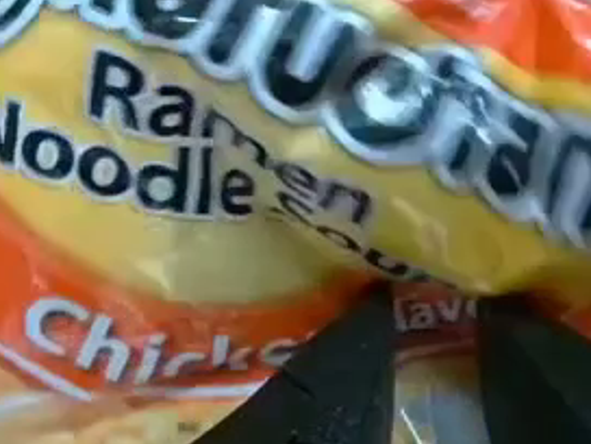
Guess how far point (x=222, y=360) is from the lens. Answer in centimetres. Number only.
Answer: 10
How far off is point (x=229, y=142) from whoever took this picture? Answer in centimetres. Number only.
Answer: 9
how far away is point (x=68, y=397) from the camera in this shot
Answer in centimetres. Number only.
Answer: 11
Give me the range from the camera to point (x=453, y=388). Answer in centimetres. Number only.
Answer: 11
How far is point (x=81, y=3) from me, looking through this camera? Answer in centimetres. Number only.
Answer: 9
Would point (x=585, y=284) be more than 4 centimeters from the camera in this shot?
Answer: Yes
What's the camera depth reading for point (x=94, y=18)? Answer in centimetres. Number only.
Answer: 9
